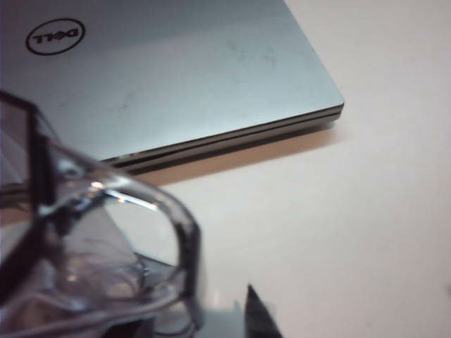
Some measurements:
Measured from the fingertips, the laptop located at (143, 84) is 140 millimetres away.
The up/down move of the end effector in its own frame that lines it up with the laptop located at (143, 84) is 31 millimetres up.
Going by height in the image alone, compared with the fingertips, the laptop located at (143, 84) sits higher.
